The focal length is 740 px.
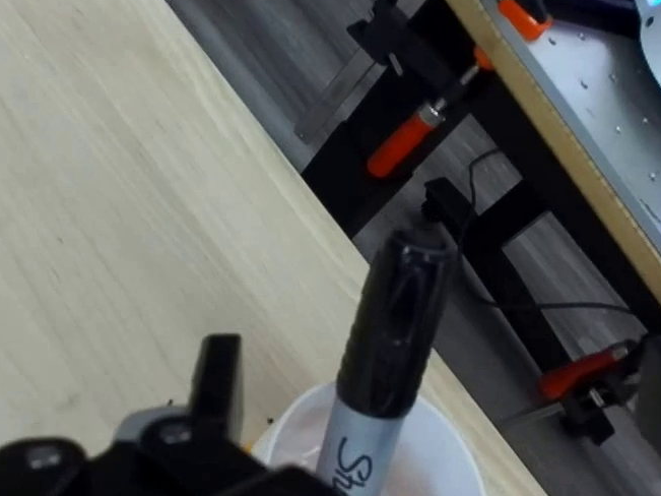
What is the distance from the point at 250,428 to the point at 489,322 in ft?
4.348

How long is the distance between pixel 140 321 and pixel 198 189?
0.074 m

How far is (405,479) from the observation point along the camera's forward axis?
24.4cm

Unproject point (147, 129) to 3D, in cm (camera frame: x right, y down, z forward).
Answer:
(-8.3, -5.3, 33.8)

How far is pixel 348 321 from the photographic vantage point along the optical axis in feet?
1.104

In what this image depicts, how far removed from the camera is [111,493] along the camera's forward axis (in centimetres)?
10.8

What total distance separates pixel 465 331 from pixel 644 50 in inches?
39.74

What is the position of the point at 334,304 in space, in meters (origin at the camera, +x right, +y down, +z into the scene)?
(0.002, 0.026, 0.338)

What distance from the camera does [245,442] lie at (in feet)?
0.929

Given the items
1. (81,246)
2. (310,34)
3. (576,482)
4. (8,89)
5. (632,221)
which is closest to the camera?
(81,246)

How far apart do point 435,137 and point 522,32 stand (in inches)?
5.20

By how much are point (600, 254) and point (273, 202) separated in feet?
0.923

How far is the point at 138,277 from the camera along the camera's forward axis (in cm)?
29.8

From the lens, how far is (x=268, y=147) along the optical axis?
0.367m

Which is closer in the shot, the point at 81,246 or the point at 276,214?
the point at 81,246

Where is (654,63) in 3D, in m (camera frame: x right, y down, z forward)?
(0.229, -0.130, 0.546)

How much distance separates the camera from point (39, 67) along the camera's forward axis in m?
0.327

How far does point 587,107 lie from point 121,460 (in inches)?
18.72

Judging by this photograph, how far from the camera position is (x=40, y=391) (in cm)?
25.6

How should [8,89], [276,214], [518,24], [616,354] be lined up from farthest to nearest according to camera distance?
[616,354] > [518,24] > [276,214] > [8,89]

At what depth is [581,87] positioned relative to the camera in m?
0.529

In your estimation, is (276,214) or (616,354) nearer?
(276,214)

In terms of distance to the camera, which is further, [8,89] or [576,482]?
[576,482]
